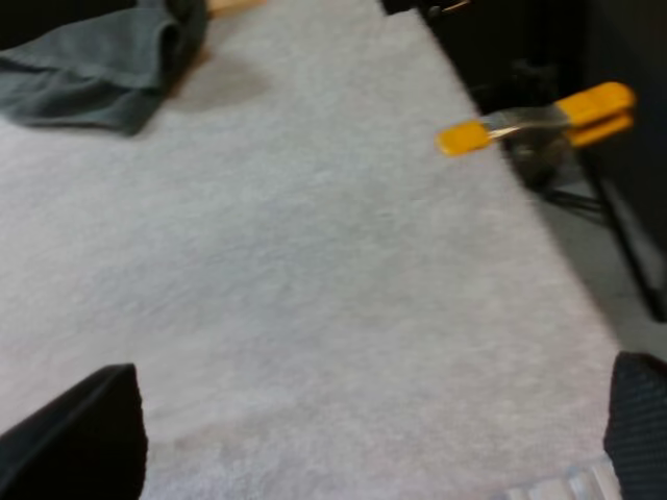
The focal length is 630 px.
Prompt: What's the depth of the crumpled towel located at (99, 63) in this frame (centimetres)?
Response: Estimated at 60.1 cm.

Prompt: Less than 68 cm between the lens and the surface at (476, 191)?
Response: Yes

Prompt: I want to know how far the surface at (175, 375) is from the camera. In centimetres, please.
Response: Somewhere near 41.0 cm.

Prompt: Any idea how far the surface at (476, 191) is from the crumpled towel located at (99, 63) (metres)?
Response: Best guess: 0.382 m.

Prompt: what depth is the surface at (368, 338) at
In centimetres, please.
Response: Maybe 39.2 cm.

